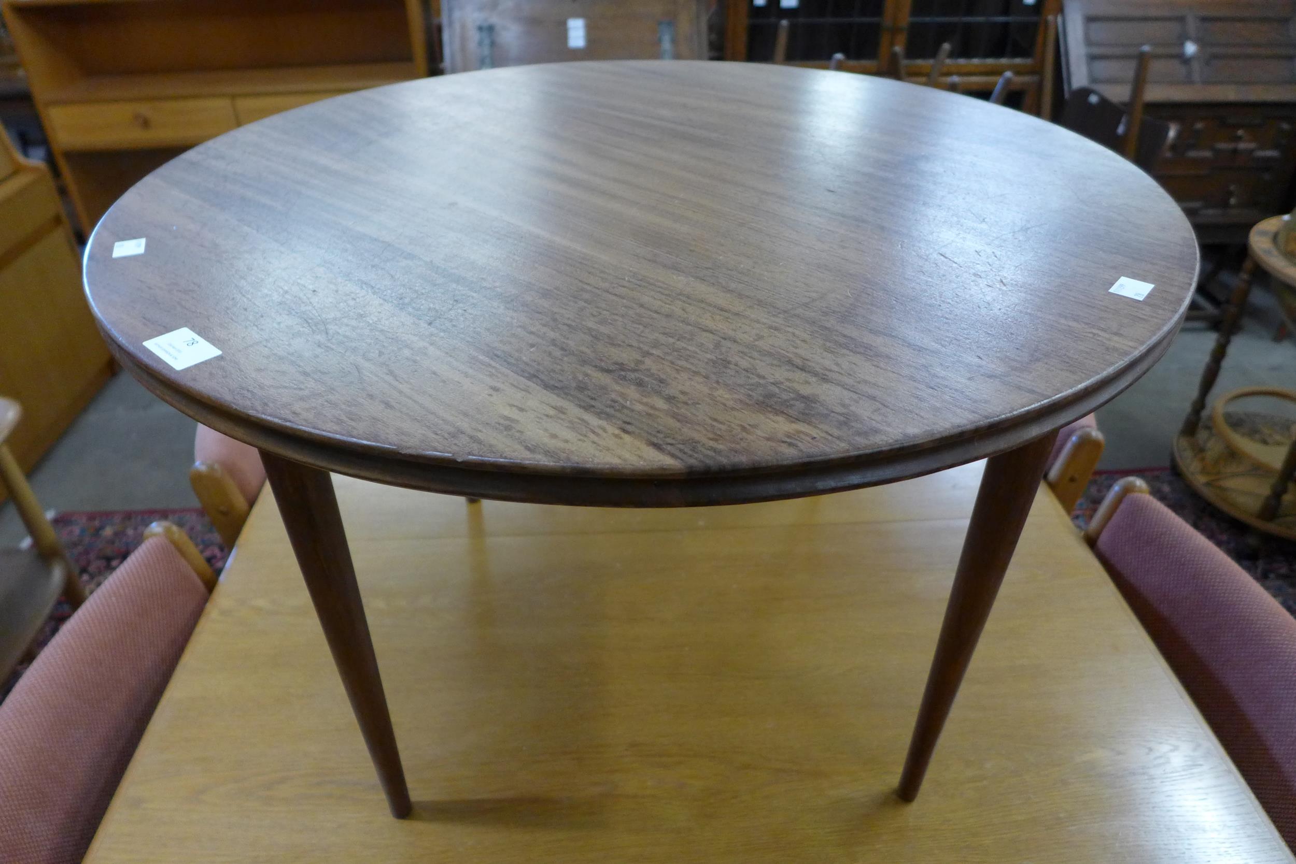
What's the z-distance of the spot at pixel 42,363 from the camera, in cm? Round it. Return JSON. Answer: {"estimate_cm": 209}
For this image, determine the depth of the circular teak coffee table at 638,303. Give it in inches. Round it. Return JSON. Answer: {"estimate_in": 32}
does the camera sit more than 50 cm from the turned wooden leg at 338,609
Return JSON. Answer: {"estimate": true}
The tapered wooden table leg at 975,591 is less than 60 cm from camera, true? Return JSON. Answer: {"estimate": false}
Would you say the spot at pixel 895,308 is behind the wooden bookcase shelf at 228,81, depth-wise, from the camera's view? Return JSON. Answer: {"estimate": false}
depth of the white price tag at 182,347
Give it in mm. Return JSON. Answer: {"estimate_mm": 758}
